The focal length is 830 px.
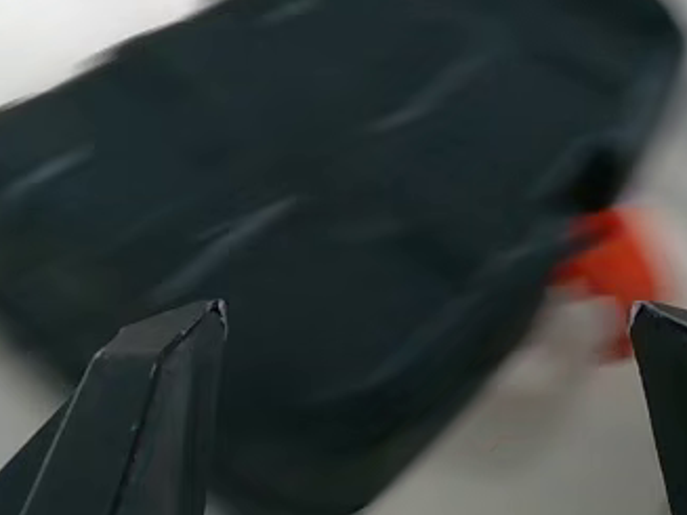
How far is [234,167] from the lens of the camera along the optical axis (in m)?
0.211

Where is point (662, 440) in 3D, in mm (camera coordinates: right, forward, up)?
(37, 93, -21)

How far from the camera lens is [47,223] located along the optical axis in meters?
0.193

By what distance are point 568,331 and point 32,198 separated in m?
0.160

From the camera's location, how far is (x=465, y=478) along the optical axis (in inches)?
8.56

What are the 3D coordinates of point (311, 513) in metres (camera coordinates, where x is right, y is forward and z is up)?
(-0.008, 0.196, -0.061)

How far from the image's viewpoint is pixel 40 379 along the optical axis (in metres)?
0.203

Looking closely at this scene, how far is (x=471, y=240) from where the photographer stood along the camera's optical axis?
0.680 feet

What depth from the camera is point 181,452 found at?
0.257 feet

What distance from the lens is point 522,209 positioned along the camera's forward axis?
0.718 feet

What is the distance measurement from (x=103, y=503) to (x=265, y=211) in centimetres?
14.4

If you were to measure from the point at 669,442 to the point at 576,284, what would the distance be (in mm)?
165

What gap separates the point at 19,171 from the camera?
0.199m

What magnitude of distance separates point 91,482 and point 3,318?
156 mm

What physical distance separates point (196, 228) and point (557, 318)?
122 mm

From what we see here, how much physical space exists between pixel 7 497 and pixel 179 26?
203 millimetres

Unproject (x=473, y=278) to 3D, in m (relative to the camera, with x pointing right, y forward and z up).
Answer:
(0.031, 0.200, -0.005)

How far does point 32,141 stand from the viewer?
8.09 inches
